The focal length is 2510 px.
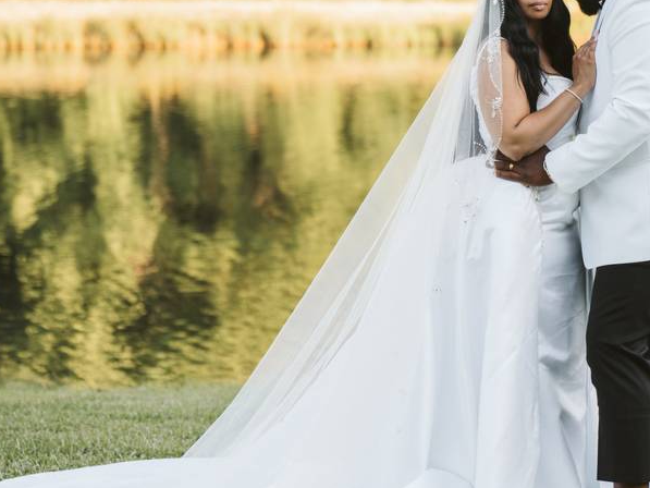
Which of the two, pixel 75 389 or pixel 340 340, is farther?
pixel 75 389

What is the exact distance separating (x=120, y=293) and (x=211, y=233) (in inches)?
209

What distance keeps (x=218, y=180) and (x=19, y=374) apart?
16.8m

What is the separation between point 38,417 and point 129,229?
729 inches

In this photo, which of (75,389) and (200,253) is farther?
(200,253)

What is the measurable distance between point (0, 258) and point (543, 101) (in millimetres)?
20045

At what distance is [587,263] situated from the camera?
8.41 m

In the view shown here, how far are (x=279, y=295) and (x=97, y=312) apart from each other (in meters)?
1.94

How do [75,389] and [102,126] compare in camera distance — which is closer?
[75,389]

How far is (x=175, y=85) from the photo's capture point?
55627 millimetres

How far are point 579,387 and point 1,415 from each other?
4.77 metres

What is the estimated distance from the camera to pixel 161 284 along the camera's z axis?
26.3 metres

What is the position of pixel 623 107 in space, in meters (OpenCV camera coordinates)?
(0.94, -0.43, 7.88)

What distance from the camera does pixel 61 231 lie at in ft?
102

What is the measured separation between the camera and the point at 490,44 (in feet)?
29.3

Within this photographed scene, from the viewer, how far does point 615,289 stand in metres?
8.18

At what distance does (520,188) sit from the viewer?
893cm

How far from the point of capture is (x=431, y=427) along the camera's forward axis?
8956 mm

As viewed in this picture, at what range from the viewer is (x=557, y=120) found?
860 cm

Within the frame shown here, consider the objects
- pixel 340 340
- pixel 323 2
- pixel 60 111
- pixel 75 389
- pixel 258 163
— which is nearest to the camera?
pixel 340 340

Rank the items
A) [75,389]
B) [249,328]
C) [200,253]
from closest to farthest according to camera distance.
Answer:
[75,389] < [249,328] < [200,253]

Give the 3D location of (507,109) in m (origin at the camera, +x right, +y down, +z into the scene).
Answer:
(0.64, -0.47, 8.78)

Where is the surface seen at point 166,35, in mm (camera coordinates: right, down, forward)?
(-4290, -5629, 67871)
